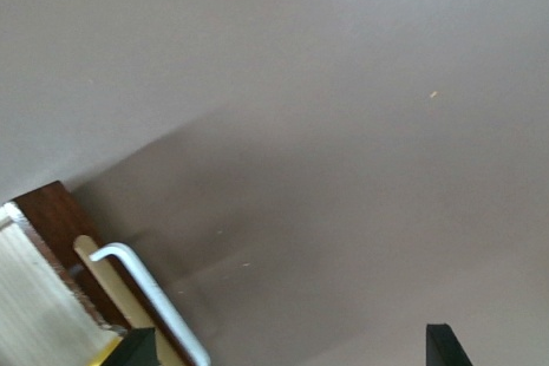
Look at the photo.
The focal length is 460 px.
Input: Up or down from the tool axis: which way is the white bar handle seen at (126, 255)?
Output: Down
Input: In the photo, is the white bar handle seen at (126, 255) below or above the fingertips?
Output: Above
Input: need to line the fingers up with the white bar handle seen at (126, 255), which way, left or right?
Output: Left
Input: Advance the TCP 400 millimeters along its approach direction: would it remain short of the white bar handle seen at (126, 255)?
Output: No
